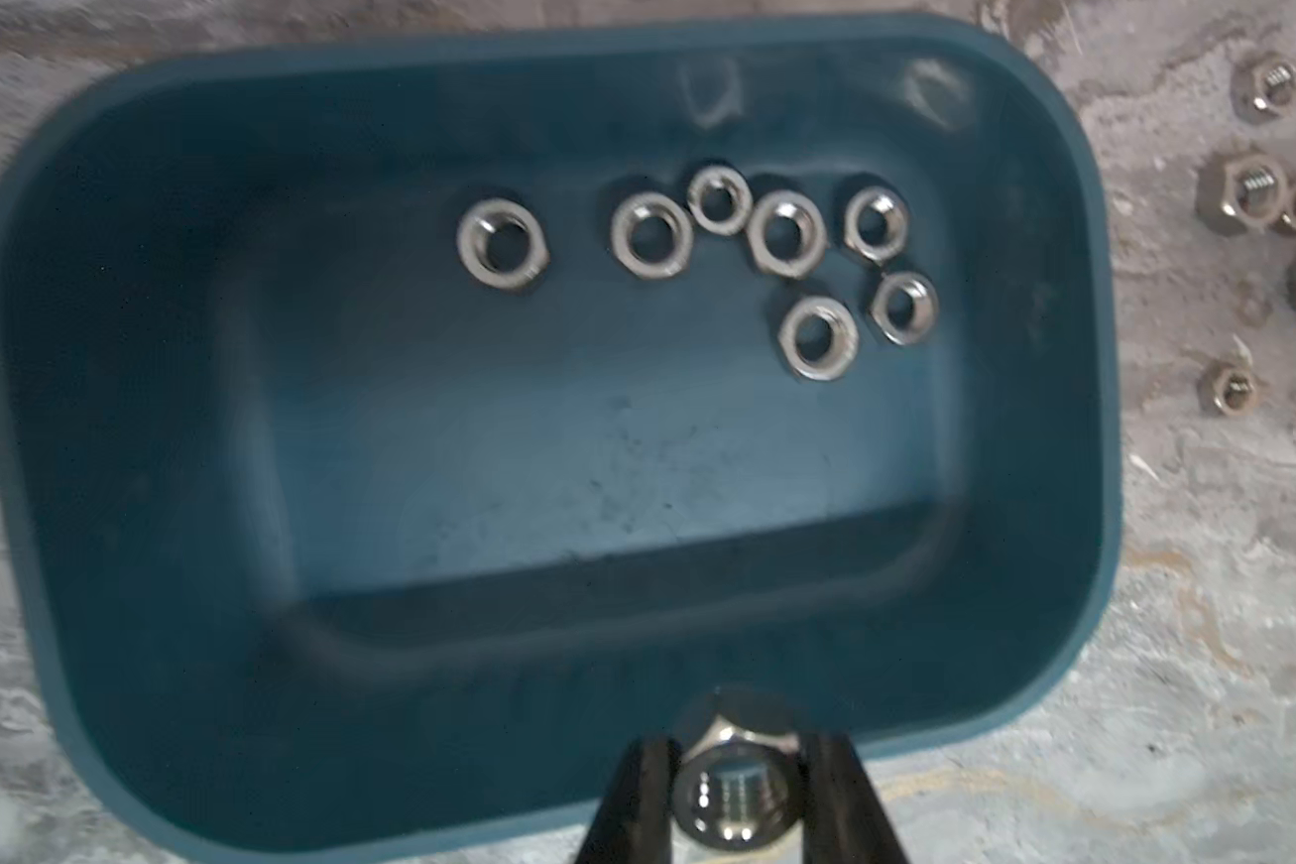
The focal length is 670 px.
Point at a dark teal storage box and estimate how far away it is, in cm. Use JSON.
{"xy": [412, 523], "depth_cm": 20.3}
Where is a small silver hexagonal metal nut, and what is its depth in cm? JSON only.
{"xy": [1239, 184], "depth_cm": 22.6}
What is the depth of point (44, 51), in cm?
18.4
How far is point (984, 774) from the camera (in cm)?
23.7
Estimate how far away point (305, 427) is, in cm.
19.7
